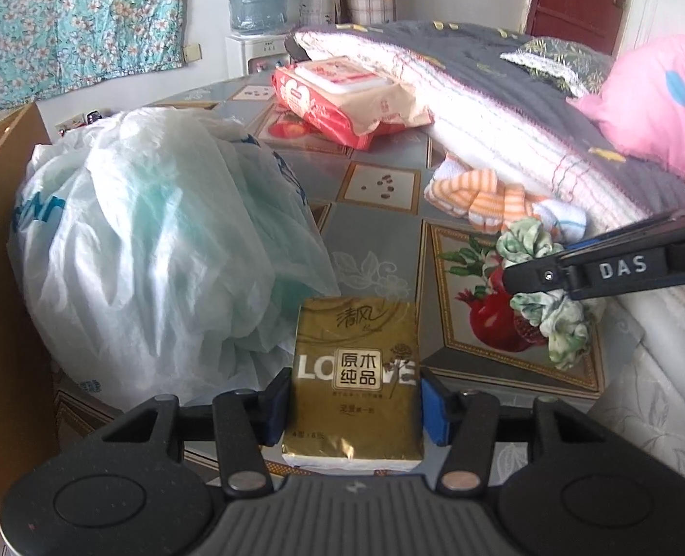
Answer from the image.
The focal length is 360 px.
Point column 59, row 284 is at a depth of 123 mm.
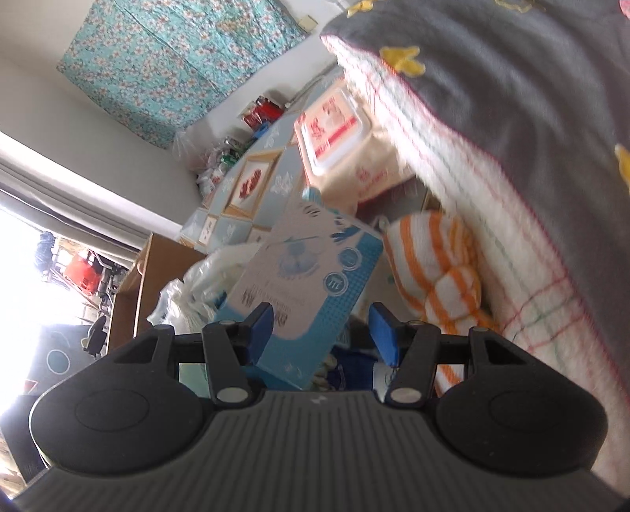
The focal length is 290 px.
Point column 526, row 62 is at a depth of 159 mm.
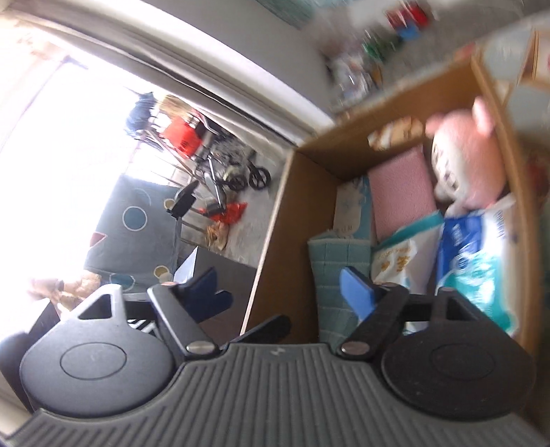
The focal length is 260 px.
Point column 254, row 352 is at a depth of 57 mm.
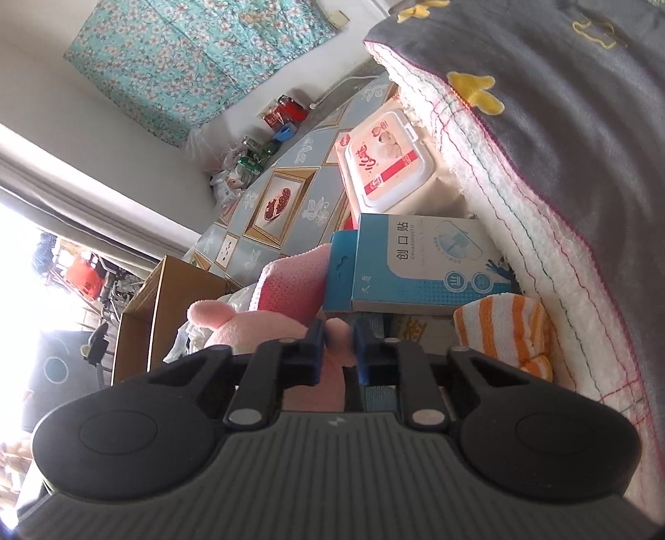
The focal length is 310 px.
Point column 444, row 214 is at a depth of 246 mm.
